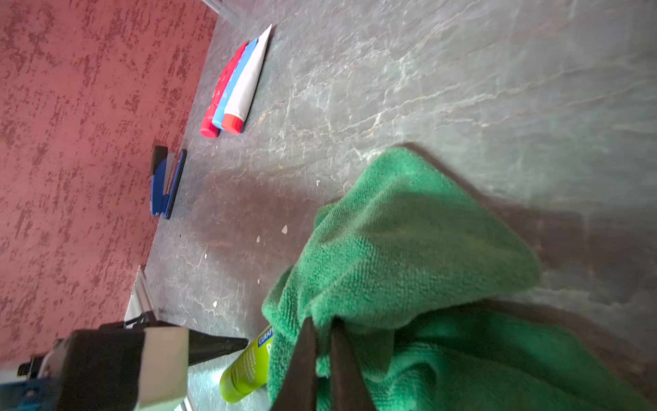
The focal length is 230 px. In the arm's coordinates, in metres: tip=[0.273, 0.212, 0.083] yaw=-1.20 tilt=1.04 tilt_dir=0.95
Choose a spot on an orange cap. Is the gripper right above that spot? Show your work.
Orange cap: pixel (231, 123)
Where the gripper would land: (402, 318)
Gap right in the picture ≈ -0.222 m
Gap up in the picture ≈ 0.228 m
Picture right, in the arm's axes = (cos(yaw), sin(yaw)) = (cos(-1.20), sin(-1.20)) = (0.362, -0.932)
Picture up, in the arm's axes = (-sin(yaw), cos(yaw)) = (0.932, 0.362)
Move = gap right × picture right + gap up × picture up = -0.222 × (0.362, -0.932) + 0.228 × (0.932, 0.362) = (0.132, 0.289) m
Goal = tip + move = (0.273, 0.212) + (0.132, 0.289) = (0.405, 0.501) m
Distance to move = √(0.132² + 0.289²) = 0.318 m
Lined up (within 0.02 m)? 0.318 ≥ 0.02, so no
